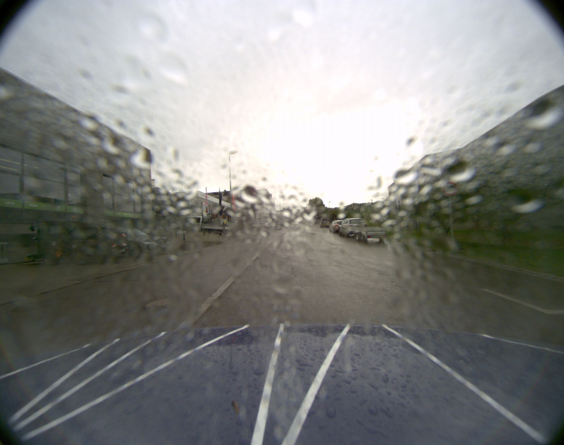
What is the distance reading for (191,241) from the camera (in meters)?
17.7

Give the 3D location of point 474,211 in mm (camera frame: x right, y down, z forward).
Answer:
(7623, -541, 7873)

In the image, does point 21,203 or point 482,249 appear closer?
point 482,249

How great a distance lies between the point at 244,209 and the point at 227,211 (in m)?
12.6

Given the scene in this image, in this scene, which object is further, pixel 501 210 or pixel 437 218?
pixel 437 218

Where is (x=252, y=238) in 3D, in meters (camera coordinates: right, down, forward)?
(-3.26, 1.49, 21.08)

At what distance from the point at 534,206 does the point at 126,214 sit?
22.8 metres

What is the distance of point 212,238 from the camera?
57.6 ft

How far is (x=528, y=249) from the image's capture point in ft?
27.3

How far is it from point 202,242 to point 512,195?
18.8 meters

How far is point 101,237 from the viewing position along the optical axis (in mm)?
8266

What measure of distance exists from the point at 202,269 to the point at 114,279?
8.76ft

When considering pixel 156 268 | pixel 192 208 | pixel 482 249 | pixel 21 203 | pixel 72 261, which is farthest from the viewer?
pixel 192 208

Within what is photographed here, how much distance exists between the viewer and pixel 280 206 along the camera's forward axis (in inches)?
1649

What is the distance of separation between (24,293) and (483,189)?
52.2 feet

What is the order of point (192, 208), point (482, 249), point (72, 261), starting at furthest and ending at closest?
point (192, 208)
point (482, 249)
point (72, 261)

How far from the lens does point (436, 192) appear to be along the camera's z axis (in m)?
10.1

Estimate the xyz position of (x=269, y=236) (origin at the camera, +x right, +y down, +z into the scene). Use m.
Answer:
(-1.57, 1.37, 22.25)

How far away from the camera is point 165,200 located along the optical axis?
28.0 metres

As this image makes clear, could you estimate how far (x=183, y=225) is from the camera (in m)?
19.2

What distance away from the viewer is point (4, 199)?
9.16 m

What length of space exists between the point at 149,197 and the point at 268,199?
145 feet

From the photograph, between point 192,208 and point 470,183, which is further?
point 192,208
